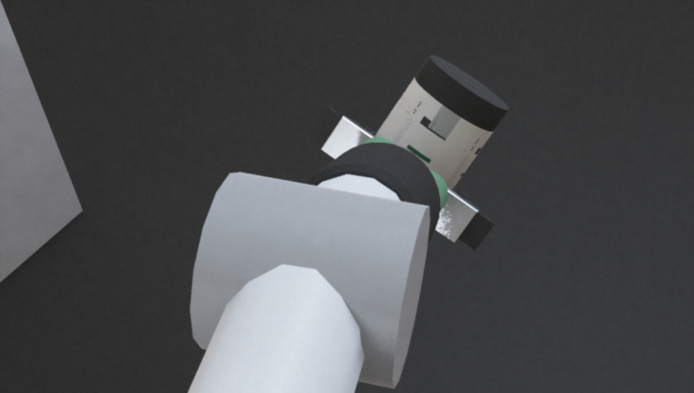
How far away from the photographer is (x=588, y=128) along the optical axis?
1805 millimetres

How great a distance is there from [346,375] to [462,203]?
0.24 m

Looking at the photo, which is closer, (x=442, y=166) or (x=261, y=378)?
(x=261, y=378)

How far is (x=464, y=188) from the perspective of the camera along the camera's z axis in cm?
173.9

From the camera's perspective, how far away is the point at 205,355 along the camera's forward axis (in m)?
0.34

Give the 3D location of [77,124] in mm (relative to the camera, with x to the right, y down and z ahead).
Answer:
(-461, -124, 1842)

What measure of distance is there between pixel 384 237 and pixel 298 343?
0.05 m

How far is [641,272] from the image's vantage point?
163.8 cm

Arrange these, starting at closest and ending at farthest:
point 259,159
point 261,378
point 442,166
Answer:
point 261,378, point 442,166, point 259,159

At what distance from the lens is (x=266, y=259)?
1.183 ft

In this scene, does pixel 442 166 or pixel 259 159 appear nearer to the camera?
pixel 442 166

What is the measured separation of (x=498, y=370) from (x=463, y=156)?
1.00 meters

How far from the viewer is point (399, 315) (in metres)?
0.35

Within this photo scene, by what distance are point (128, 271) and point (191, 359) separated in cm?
18.7

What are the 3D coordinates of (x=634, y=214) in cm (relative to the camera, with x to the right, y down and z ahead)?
(45.4, 2.9, 170.1)

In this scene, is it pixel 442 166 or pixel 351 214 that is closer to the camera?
pixel 351 214

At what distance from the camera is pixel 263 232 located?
0.36 m

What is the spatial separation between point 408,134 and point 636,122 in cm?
129.9

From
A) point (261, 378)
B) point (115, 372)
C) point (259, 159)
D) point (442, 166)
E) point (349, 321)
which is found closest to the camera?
point (261, 378)

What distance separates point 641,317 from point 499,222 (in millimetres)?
261

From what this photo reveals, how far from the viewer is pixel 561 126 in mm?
1810

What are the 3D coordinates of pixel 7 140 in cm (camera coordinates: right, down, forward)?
(-47.3, -7.8, 150.2)

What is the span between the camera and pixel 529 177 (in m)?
1.75
